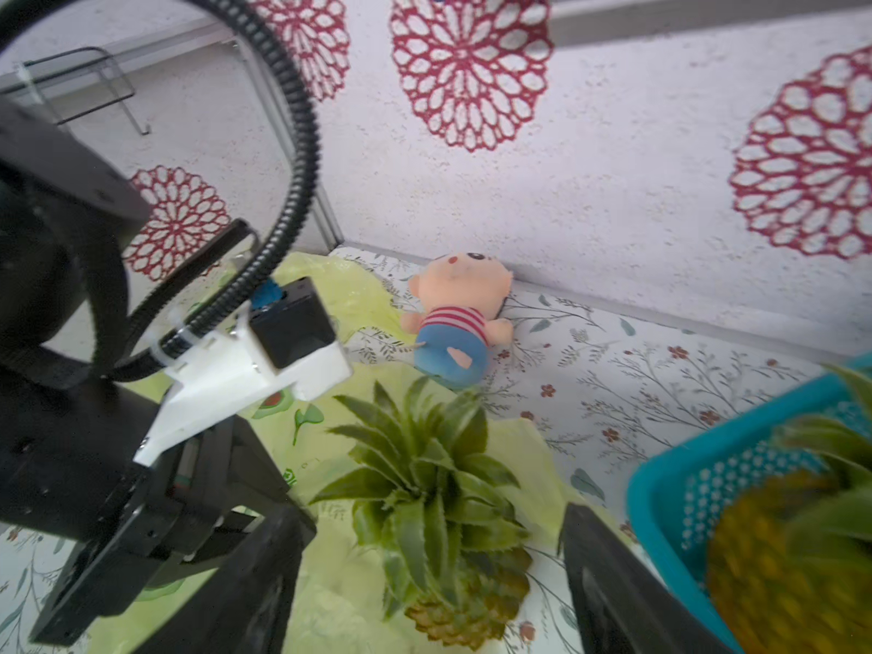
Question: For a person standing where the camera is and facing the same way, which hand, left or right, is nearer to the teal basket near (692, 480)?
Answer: right

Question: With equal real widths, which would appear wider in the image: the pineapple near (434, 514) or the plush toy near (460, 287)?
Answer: the pineapple

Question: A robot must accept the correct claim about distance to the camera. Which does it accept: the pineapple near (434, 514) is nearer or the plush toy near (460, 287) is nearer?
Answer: the pineapple is nearer

